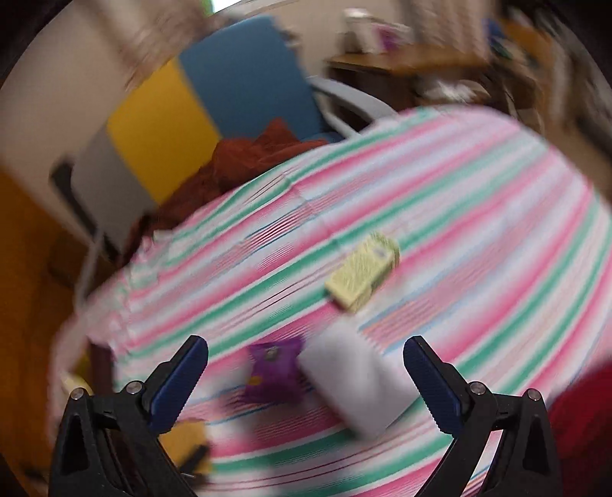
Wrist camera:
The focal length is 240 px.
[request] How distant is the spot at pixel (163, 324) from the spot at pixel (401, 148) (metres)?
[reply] 0.433
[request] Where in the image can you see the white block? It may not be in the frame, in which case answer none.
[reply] (355, 379)
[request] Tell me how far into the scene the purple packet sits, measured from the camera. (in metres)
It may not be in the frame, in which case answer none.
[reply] 0.189
